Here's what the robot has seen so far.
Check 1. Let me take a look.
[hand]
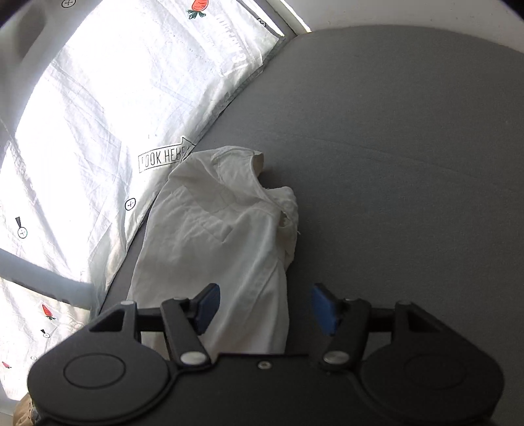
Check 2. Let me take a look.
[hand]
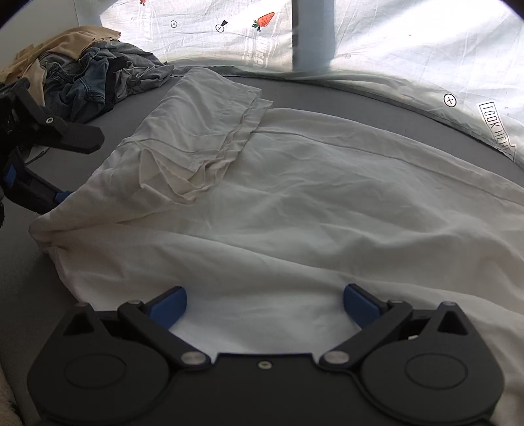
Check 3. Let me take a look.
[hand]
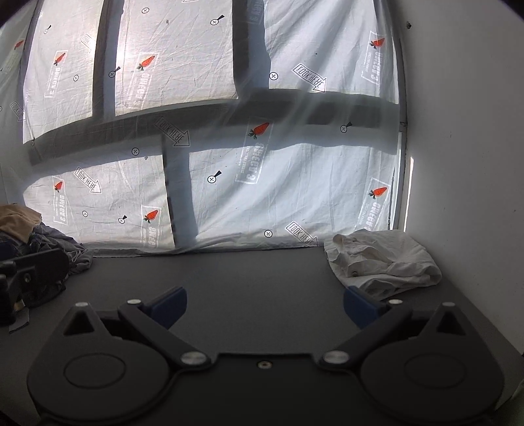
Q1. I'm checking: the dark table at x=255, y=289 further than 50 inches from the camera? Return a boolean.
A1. False

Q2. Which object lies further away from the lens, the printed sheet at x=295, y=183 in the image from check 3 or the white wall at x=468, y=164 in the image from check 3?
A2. printed sheet

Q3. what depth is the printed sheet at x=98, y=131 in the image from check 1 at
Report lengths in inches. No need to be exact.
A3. 14

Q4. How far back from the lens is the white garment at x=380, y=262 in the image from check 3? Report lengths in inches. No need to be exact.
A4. 24

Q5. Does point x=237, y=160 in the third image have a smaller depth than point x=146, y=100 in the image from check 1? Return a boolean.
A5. False

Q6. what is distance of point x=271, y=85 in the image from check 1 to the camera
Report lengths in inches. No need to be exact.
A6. 15

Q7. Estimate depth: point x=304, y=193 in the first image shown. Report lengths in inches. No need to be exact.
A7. 10

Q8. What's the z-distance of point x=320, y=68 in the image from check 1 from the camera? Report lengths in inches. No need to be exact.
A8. 12

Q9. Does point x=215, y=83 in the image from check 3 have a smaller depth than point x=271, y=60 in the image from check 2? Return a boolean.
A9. False

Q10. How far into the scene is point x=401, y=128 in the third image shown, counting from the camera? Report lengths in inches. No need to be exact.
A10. 29

